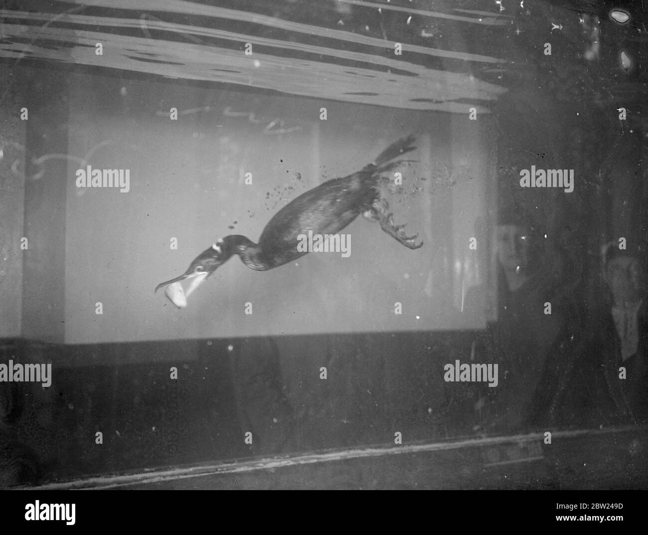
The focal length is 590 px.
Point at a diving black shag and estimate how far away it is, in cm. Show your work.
Pixel: (305, 219)
Edge pixels: (155, 289), (414, 149)
Size in the image = √((414 − 155)² + (289 − 149)²) = 294 px
True size ≈ 80.0 cm
Distance = focal length × true size / size in the image = 590 × 80.0 / 294 = 160.5 cm
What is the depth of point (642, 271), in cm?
162.5
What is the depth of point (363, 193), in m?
1.608
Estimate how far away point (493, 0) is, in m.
1.627
